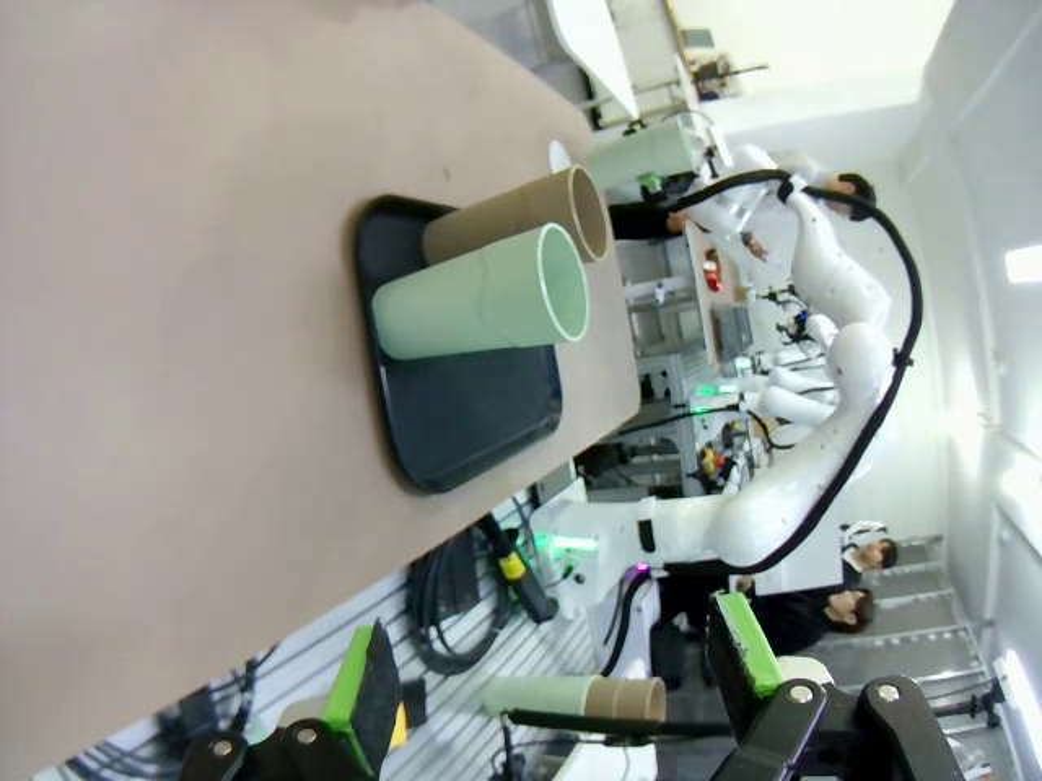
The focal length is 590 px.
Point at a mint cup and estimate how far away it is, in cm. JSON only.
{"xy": [515, 292], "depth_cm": 39.2}
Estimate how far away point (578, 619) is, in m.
1.075
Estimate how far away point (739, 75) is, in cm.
391.4
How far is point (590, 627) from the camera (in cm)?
112.2
